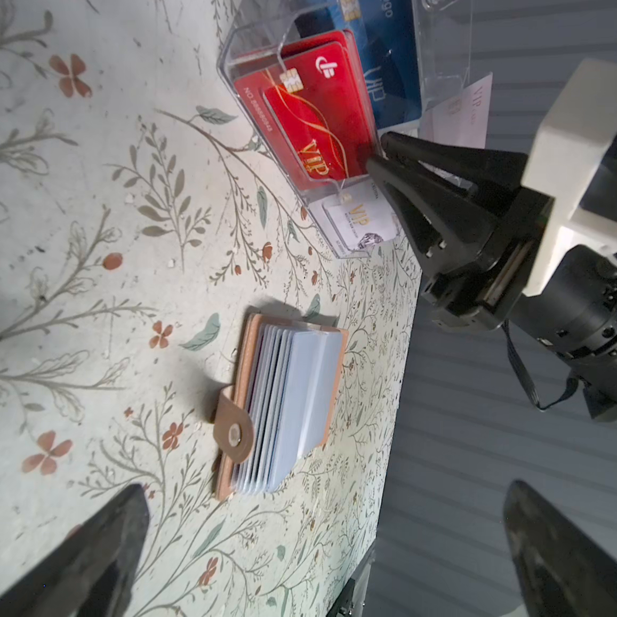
Looking at this frame, how far are the fingertips from the blue VIP credit card? 0.194 m.
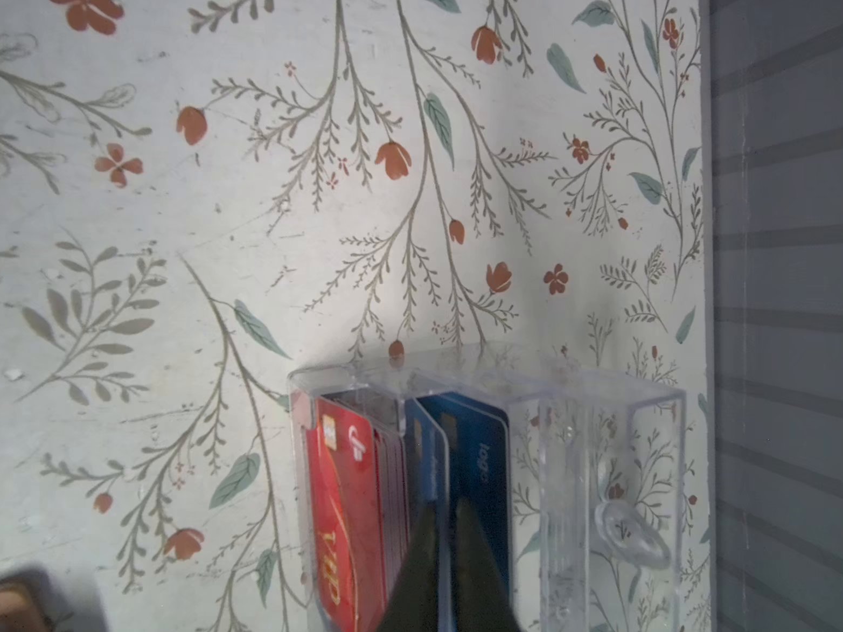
Looking at this frame, how far are the fingertips from the red VIP card @ (x=342, y=445)? 0.046 m.
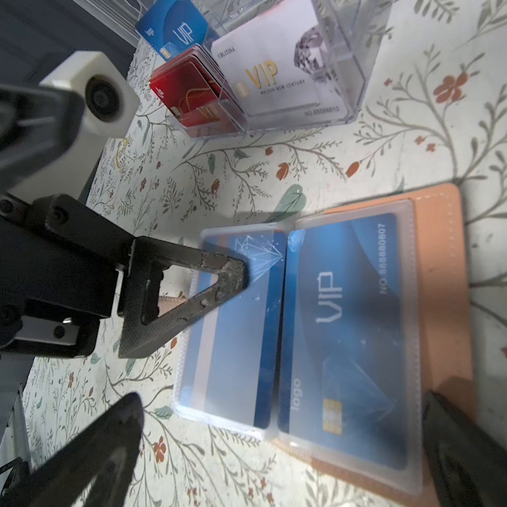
Looking at this frame, how far are the fingertips from the white VIP card @ (x=269, y=55)? 0.160 m.
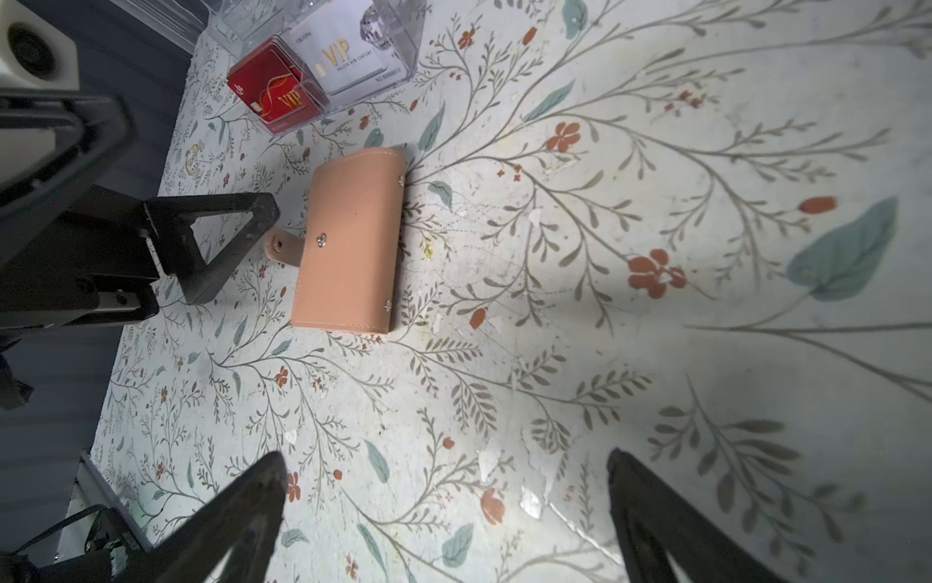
Looking at this frame, how far are the fingertips from the floral table cover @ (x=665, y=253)? 0.111 m.
